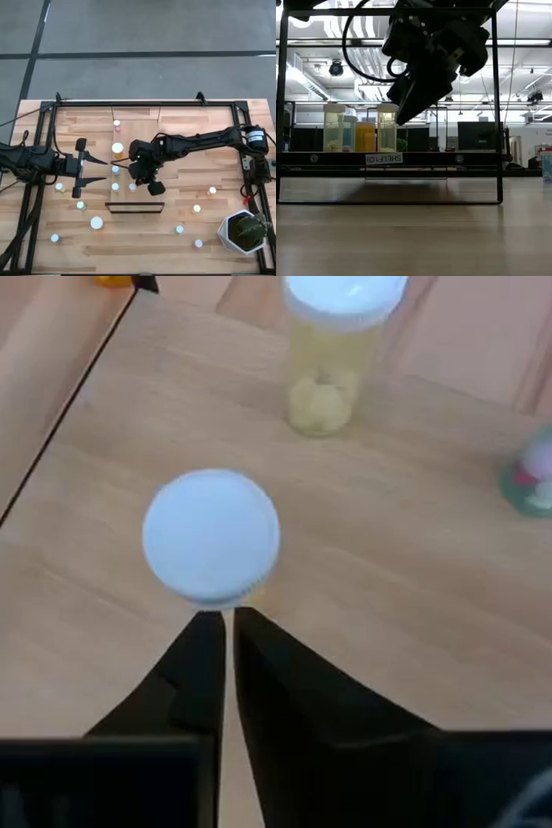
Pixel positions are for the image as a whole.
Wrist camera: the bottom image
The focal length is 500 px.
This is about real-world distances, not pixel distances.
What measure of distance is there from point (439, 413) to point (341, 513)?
0.152 feet

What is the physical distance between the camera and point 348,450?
16.8cm

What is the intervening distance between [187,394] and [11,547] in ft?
0.263

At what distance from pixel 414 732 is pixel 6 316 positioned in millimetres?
266

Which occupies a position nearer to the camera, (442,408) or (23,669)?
(23,669)

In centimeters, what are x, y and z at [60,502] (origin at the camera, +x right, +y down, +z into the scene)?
(-7.3, -1.7, 16.1)

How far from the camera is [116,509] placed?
16.1 centimetres

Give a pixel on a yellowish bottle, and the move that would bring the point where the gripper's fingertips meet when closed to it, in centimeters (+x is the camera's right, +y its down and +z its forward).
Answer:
[333, 353], offset (2.2, -6.5, 1.5)

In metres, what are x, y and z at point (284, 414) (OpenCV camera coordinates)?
(0.002, -0.046, 0.171)

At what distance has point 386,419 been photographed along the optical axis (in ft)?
0.560

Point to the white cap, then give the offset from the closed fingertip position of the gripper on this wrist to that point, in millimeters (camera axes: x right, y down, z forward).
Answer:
[210,596], offset (-3, -10, -17)

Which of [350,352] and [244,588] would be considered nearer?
[244,588]

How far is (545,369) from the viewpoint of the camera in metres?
0.228

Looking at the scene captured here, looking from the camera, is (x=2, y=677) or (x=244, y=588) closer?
(x=244, y=588)

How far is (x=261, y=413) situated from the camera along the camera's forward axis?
0.559 feet

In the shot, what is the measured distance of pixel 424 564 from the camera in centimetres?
16.0

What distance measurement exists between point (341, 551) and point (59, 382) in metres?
0.158

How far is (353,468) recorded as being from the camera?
166 millimetres

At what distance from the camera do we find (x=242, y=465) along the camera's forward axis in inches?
6.53
